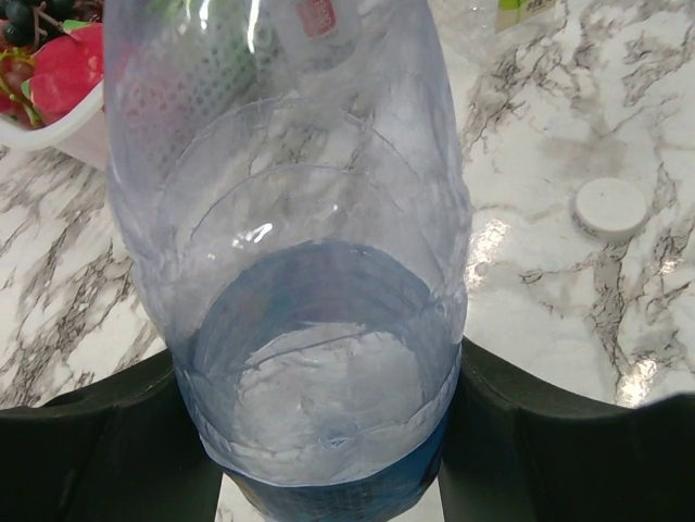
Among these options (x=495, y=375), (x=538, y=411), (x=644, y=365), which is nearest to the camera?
(x=538, y=411)

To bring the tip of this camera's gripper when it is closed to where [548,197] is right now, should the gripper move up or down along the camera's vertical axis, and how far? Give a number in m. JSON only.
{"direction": "up", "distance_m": 0.063}

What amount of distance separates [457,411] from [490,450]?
22mm

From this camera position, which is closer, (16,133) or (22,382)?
(16,133)

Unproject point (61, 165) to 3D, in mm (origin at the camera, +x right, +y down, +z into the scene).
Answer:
(-275, -95, 400)

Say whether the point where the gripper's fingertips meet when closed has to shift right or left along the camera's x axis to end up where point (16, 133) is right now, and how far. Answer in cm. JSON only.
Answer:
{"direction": "left", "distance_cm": 19.6}

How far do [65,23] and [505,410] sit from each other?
1.281 feet

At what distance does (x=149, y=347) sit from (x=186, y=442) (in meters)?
0.223

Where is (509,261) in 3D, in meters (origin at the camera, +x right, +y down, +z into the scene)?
(0.098, -0.003, 0.262)

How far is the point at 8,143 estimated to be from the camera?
0.840 ft

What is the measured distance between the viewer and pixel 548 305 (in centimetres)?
24.6

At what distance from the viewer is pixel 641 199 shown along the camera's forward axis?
250 mm

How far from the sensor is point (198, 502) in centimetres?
10.2

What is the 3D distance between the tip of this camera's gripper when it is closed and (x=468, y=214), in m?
0.166

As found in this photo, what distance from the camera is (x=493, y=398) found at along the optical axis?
76 millimetres

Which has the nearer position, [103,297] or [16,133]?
[16,133]

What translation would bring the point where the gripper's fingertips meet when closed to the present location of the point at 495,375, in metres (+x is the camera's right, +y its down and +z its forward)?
(0.037, 0.004, -0.060)

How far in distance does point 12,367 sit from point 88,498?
327mm

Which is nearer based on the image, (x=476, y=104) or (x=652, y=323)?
(x=652, y=323)

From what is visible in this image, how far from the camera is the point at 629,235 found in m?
0.250

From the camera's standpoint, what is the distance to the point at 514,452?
0.064 meters

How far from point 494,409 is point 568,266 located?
0.210 m

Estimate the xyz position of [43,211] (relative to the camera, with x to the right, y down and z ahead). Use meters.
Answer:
(-0.275, -0.049, 0.377)

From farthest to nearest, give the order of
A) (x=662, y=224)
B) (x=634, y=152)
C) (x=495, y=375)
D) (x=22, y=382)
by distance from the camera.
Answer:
(x=22, y=382)
(x=634, y=152)
(x=662, y=224)
(x=495, y=375)

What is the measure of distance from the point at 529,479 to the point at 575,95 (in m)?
0.321

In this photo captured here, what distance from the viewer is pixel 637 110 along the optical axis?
0.288 meters

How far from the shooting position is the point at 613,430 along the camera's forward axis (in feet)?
0.142
